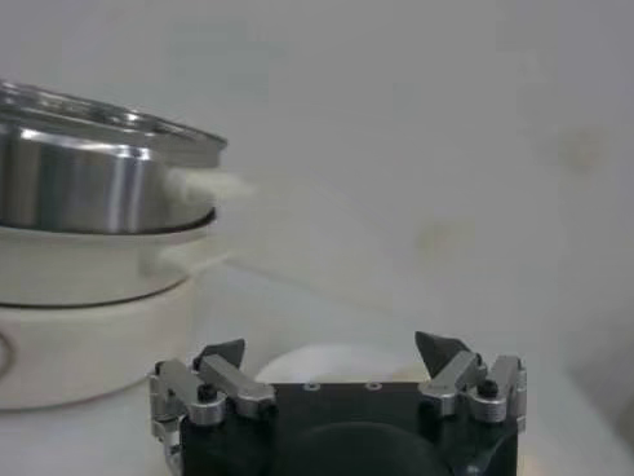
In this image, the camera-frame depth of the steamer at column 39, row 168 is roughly 9.6 inches.
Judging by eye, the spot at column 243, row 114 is 26.8 inches from the camera.
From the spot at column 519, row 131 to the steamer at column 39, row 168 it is 23.0 inches.
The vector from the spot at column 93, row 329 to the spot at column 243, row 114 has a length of 18.5 inches.
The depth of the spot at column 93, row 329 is 11.5 inches.
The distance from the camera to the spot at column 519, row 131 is 23.7 inches.
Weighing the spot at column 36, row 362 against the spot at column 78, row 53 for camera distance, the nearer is the spot at column 36, row 362.
